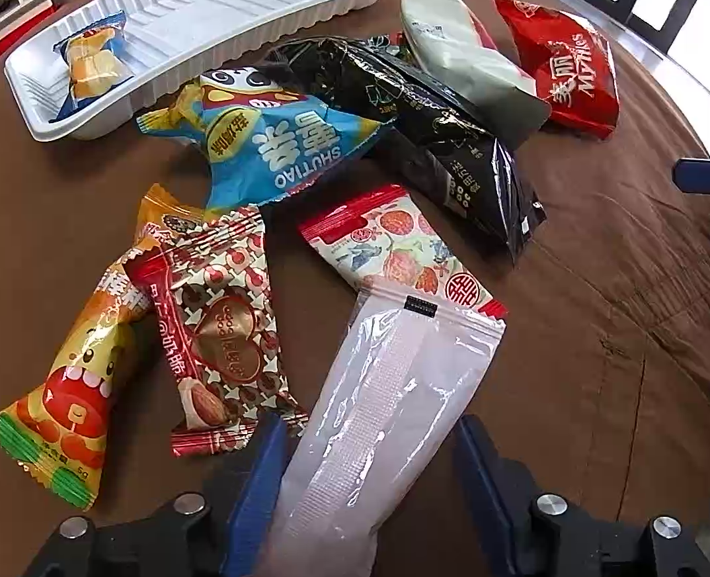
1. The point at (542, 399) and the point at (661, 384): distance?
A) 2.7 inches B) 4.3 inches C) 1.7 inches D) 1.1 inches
A) 2.7 inches
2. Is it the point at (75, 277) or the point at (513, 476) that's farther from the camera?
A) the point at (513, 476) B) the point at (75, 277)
B) the point at (75, 277)
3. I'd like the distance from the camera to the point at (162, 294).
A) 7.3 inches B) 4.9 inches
B) 4.9 inches
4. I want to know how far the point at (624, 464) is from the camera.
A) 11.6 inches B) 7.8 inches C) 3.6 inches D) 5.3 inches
D) 5.3 inches
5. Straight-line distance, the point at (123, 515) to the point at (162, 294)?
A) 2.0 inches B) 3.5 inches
B) 3.5 inches
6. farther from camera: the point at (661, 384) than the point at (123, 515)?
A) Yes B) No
A) Yes
